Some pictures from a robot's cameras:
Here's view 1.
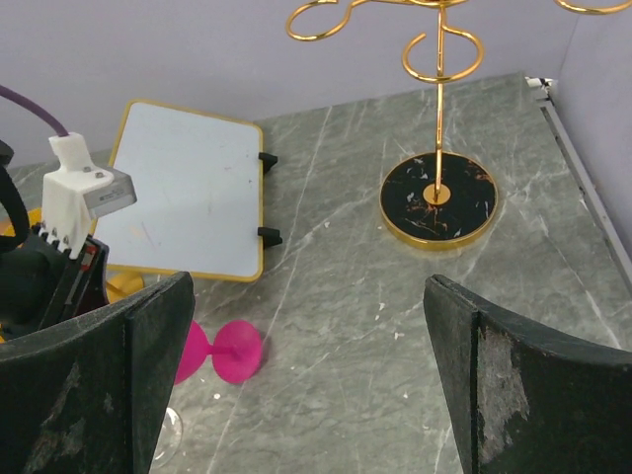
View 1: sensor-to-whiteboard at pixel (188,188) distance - 54 cm.
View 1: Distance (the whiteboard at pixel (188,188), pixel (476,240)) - 40 cm.
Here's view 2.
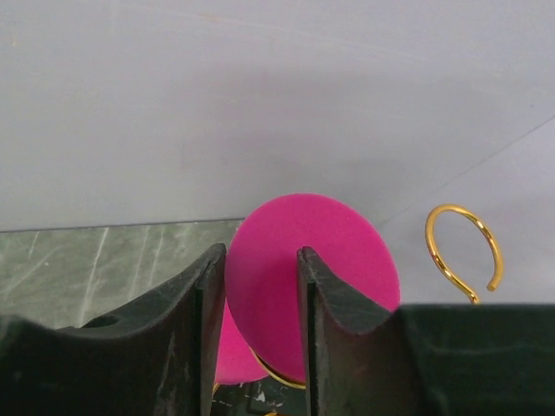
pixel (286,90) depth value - 27 cm.
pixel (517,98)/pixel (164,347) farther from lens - Pixel (517,98).
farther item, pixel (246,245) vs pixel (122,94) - Pixel (122,94).
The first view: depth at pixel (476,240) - 50 cm.
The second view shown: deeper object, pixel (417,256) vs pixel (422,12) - Pixel (417,256).
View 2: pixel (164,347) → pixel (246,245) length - 7 cm.
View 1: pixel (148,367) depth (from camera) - 11 cm.
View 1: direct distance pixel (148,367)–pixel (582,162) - 65 cm.
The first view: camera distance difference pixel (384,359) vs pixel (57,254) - 15 cm.
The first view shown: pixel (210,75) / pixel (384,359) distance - 52 cm.
